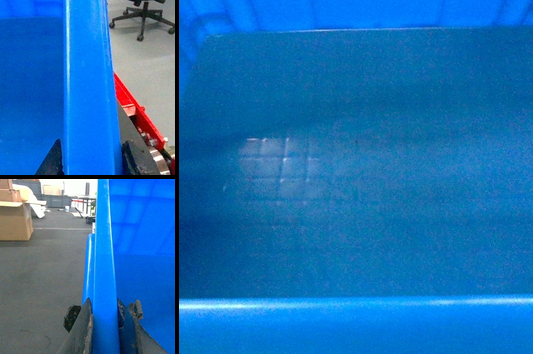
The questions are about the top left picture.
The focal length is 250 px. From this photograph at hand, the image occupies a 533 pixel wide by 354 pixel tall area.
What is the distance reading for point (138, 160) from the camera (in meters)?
0.086

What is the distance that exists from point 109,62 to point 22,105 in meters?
0.179

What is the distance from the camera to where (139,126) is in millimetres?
543

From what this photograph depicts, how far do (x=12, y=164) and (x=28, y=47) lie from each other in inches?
4.87

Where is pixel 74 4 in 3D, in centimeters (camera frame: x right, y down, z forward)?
(-0.5, -3.4, 10.2)

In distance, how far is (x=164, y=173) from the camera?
1.497ft

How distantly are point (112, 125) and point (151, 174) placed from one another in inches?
0.78

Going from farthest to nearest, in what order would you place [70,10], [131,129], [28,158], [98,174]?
1. [131,129]
2. [28,158]
3. [70,10]
4. [98,174]

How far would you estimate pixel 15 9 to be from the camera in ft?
0.894

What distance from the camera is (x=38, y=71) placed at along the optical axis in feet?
0.874

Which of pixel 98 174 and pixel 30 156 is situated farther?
pixel 30 156

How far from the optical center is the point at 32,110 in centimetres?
25.2

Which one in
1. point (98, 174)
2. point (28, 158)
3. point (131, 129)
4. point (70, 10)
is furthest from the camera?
point (131, 129)

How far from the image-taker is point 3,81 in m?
0.263

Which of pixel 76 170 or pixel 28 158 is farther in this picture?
pixel 28 158

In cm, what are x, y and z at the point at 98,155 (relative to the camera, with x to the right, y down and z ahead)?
(0.3, 2.1, 7.9)

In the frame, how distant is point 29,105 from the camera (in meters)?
0.254

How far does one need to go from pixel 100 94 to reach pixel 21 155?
0.571ft

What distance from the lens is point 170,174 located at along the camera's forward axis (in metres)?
0.476

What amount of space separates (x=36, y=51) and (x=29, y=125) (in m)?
0.082

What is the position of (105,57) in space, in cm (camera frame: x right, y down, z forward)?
(0.6, -1.1, 9.2)

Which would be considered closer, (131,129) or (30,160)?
(30,160)

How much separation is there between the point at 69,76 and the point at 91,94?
1.0 centimetres
